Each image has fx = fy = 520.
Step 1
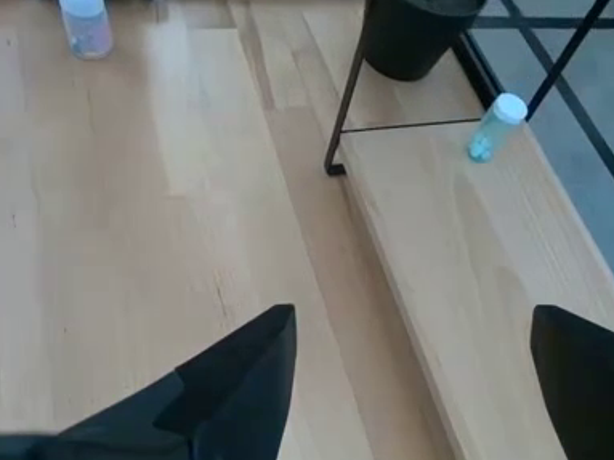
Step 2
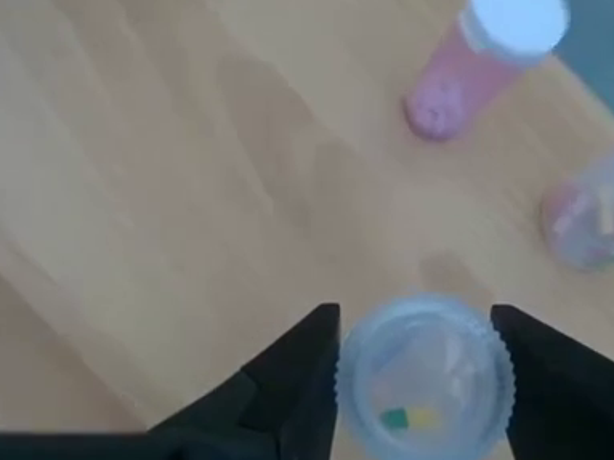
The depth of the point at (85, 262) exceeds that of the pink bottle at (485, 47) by 0.03 meters.
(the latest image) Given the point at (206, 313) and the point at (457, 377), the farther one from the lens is the point at (206, 313).
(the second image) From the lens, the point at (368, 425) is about 0.09 meters away.
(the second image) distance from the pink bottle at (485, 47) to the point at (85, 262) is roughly 0.13 meters
